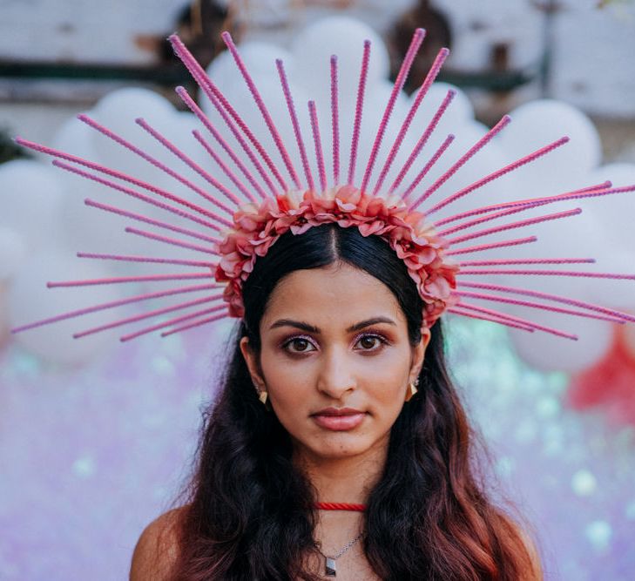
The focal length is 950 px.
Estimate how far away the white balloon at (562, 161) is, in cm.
286.9
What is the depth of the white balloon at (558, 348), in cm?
293.4
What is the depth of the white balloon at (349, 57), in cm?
273.0
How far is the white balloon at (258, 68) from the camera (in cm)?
280.3
